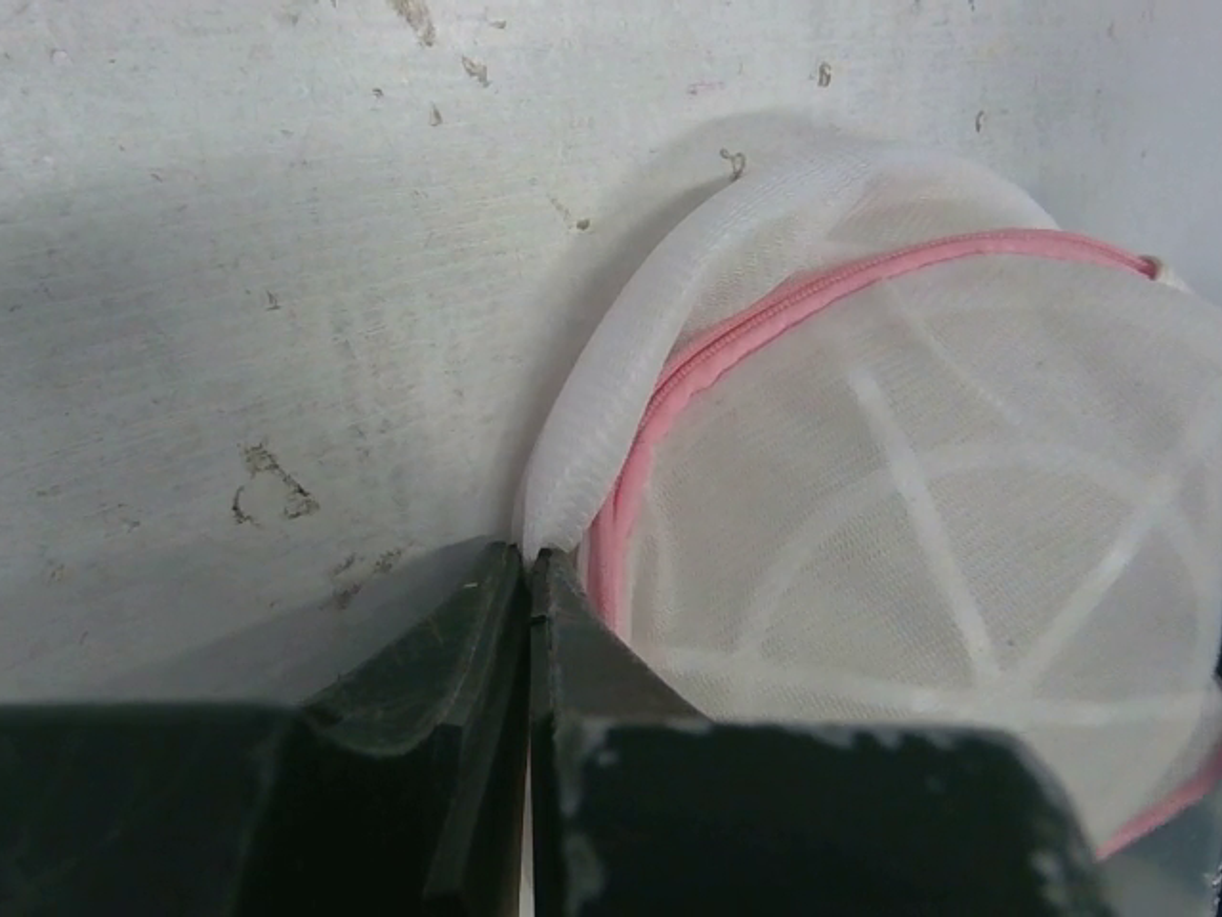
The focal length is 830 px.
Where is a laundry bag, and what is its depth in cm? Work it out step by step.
Position in the image: (928, 459)
Endpoints: (608, 314), (1220, 641)
Size in the image = √((1220 - 608)² + (641 - 314)²) = 694 px
True size ≈ 12.5 cm
Distance = focal length · true size / size in the image = 830 · 12.5 / 694 = 14.9 cm
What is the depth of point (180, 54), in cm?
10.6
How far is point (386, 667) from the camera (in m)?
0.089
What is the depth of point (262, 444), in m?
0.122
